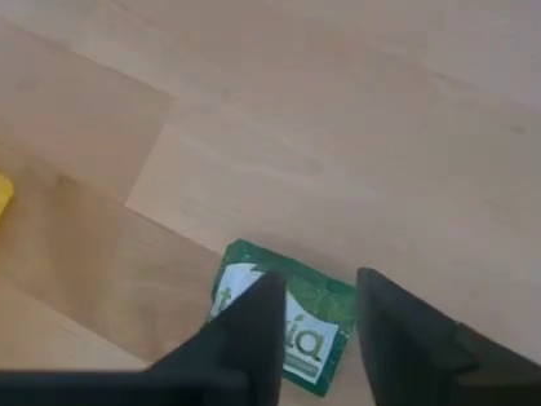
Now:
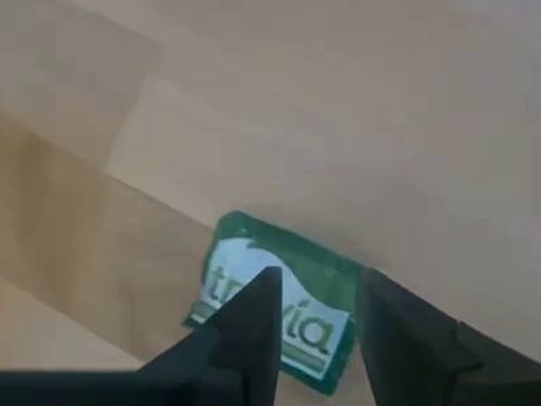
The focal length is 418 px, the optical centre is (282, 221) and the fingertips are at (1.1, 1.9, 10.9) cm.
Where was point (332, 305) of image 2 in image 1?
[323, 319]
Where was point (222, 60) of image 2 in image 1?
[226, 111]
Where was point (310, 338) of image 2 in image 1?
[305, 347]
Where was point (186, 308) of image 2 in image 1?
[198, 324]
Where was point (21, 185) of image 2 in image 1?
[53, 217]
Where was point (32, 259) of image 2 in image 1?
[62, 280]
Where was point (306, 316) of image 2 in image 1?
[301, 328]
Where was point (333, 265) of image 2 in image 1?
[324, 285]
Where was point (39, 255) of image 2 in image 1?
[67, 277]
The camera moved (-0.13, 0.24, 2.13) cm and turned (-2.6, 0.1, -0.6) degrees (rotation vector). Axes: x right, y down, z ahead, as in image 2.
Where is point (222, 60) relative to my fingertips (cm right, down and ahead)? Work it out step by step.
Same point in image 1: (226, 111)
Lens distortion: small
Without the rotation = (226, 111) rotated by (2.6, -0.1, 0.6) degrees = (226, 90)
Parallax in y = 90 - 60 = 30 px
Pixels from centre = 90 - 221 = -131 px
Depth = (focal length * move down - pixels from centre * move ahead) / parallax = (418 * 0.24 - (-131) * 2.13) / 30 = (100.32 - (-279.03)) / 30 = 379.35 / 30 = 12.6 cm
Right of the camera = (x - centre x) * depth / focal length = (222 - 282) * 12.6 / 418 = -1.8 cm
Down from the camera = (y - centre y) * depth / focal length = (60 - 221) * 12.6 / 418 = -4.9 cm
Offset = (right, down, depth) - fingertips = (-1.8, -4.9, 12.6) - (1.1, 1.9, 10.9) = (-2.9, -6.8, 1.7) cm
Is that point where the fingertips would close? no
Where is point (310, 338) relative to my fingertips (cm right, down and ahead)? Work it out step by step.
Same point in image 1: (305, 347)
Lens distortion: small
Without the rotation = (305, 347) rotated by (2.6, -0.1, 0.6) degrees = (303, 327)
Parallax in y = 327 - 338 = -11 px
Pixels from centre = 327 - 221 = 106 px
Depth = (focal length * move down - pixels from centre * move ahead) / parallax = (418 * 0.24 - 106 * 2.13) / (-11) = (100.32 - 225.78) / (-11) = -125.46 / (-11) = 11.4 cm
Right of the camera = (x - centre x) * depth / focal length = (310 - 282) * 11.4 / 418 = 0.8 cm
Down from the camera = (y - centre y) * depth / focal length = (338 - 221) * 11.4 / 418 = 3.2 cm
Offset = (right, down, depth) - fingertips = (0.8, 3.2, 11.4) - (1.1, 1.9, 10.9) = (-0.3, 1.3, 0.5) cm
Is that point where the fingertips would close? maybe
